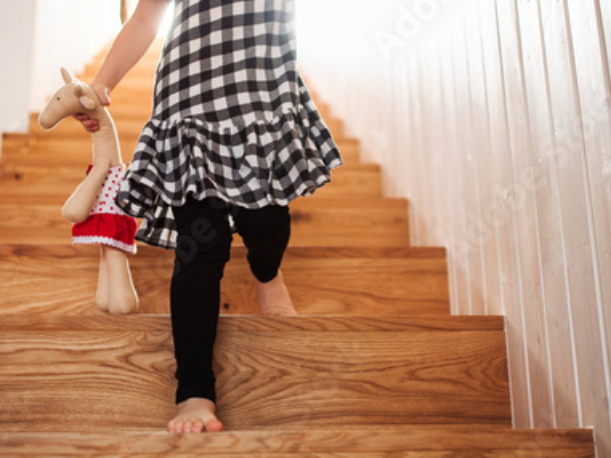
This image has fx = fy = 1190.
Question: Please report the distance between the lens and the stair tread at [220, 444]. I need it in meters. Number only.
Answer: 1.54

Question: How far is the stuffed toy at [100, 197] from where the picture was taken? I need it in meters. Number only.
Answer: 1.96

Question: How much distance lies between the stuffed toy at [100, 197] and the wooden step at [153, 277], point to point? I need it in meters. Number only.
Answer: 0.23

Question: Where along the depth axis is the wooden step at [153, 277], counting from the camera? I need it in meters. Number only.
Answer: 2.12

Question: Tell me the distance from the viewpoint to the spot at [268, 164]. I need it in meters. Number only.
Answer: 1.84

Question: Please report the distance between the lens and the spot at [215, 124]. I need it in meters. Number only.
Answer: 1.86

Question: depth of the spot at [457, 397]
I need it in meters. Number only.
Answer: 1.84

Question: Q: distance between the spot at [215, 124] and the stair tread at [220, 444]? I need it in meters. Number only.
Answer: 0.55

